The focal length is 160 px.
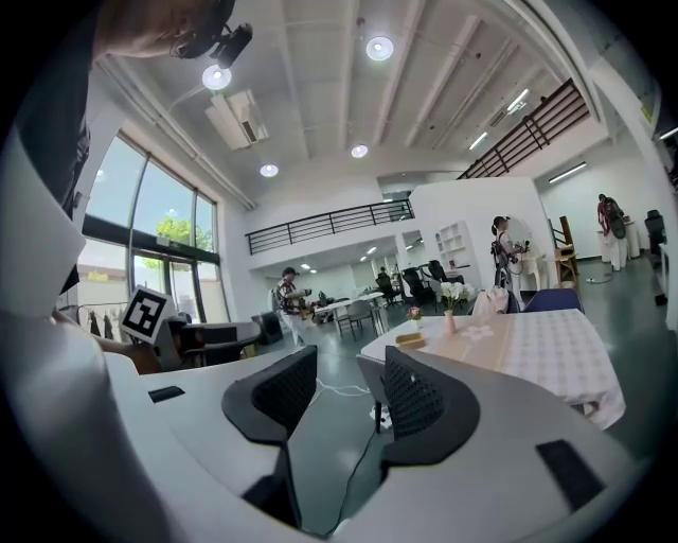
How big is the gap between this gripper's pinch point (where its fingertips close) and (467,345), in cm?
85.8

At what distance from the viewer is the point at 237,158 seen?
405.8 centimetres

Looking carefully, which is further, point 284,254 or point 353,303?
point 284,254

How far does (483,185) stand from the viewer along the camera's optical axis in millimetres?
2469

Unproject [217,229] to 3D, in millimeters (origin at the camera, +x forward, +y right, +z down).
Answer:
(4005, -3790, -1218)

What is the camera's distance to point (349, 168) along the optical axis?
548.4 centimetres

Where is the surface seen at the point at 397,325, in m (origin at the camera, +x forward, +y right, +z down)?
(3.333, 1.190, 1.213)

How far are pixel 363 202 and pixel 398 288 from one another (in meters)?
3.31

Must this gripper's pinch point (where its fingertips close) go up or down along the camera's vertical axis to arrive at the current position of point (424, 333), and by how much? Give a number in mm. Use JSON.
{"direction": "down", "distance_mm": 351}

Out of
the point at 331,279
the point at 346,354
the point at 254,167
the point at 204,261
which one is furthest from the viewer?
the point at 331,279

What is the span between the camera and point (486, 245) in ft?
9.26

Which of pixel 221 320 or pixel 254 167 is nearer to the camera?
pixel 221 320

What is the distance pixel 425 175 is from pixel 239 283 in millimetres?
8347

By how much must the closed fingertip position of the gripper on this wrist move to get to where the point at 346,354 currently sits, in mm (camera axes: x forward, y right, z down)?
(2386, 58, 1362)

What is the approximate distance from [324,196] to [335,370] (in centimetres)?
526.3

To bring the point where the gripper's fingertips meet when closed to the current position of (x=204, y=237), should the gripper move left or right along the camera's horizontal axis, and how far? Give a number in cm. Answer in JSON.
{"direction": "left", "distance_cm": 391.7}

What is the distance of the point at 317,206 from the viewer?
5.34 meters

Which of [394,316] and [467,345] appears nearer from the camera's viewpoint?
[467,345]

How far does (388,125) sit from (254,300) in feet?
25.28

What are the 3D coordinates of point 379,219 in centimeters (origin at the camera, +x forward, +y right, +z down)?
(551.7, 128.8, -183.4)

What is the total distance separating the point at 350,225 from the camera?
5.38 meters

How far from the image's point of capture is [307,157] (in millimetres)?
5051

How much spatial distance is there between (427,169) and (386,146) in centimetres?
196.6

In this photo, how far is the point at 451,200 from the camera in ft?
11.39

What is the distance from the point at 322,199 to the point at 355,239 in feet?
6.09

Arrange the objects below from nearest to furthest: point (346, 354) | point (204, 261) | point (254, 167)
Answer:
point (346, 354) < point (204, 261) < point (254, 167)

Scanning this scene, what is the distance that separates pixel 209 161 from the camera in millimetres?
2895
